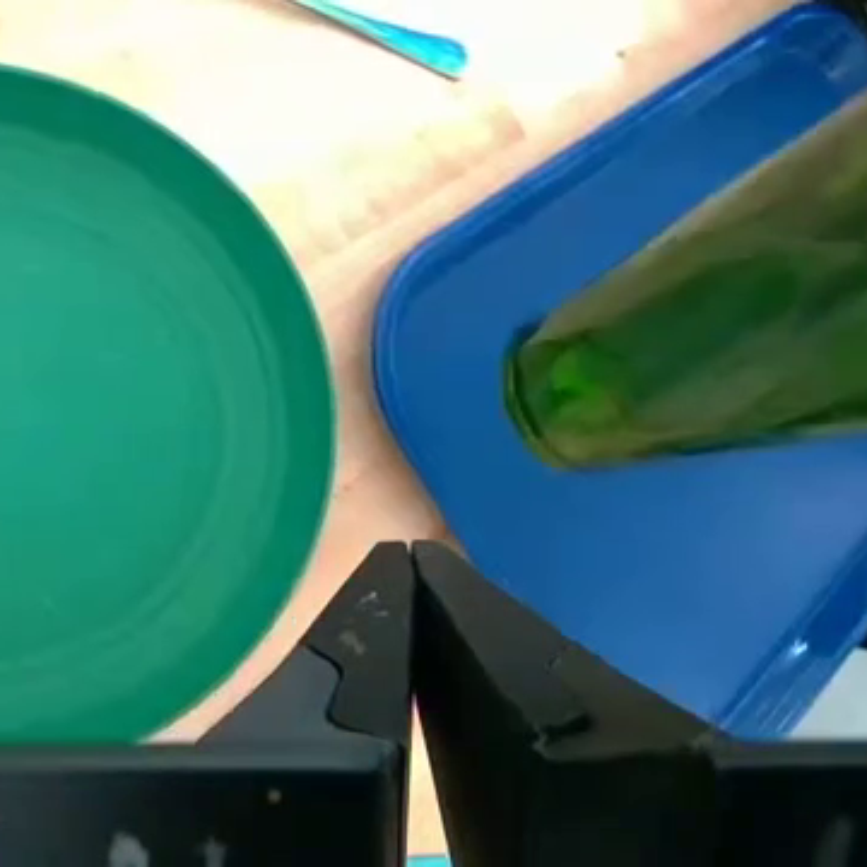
Along the viewing direction, how far away is the slender iridescent light-blue metal fork? No need to be exact. Answer: The camera is separated from the slender iridescent light-blue metal fork by 0.39m.
which way to nudge the arm for the slender iridescent light-blue metal fork, left or right Answer: Aligning the TCP with the slender iridescent light-blue metal fork requires a shift to the right.
